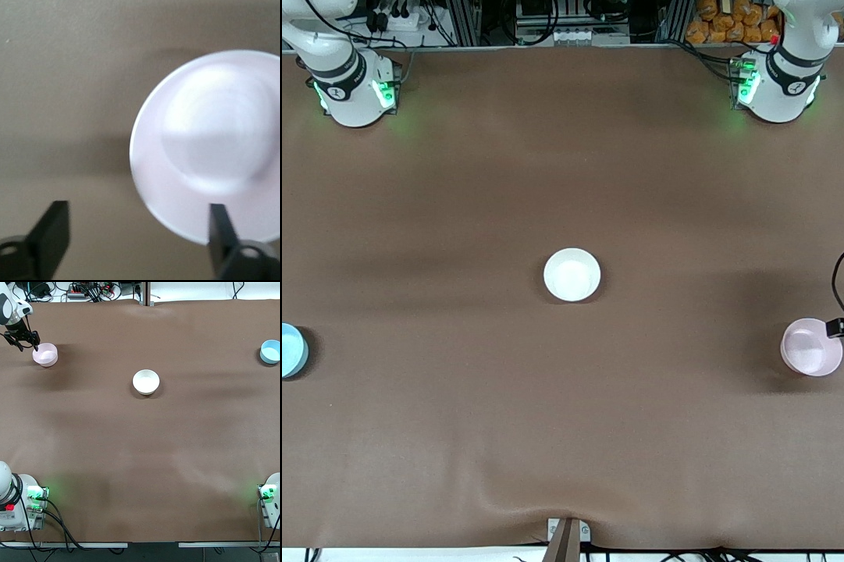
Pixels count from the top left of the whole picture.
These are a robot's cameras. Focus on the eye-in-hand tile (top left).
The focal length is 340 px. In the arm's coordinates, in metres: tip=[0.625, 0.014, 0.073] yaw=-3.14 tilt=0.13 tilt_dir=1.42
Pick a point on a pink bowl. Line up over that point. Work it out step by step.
Pink bowl: pixel (235, 143)
Where the gripper would land: (143, 193)
Gap right in the picture: about 0.060 m
Gap up in the picture: about 0.020 m
Picture right, in the arm's axes = (cos(yaw), sin(yaw)) = (cos(-3.14), sin(-3.14)) = (-1.000, -0.002)
Picture up, in the arm's axes = (-sin(yaw), cos(yaw)) = (0.002, -1.000)
Move = gap right * picture right + gap up * picture up = 0.060 * (-1.000, -0.002) + 0.020 * (0.002, -1.000) = (-0.060, -0.020) m
New position = tip + move = (0.625, 0.014) + (-0.060, -0.020) = (0.565, -0.006) m
Distance to move = sqrt((-0.060)^2 + (-0.020)^2) = 0.063 m
Already lined up (within 0.02 m)? 0.063 >= 0.02, so no
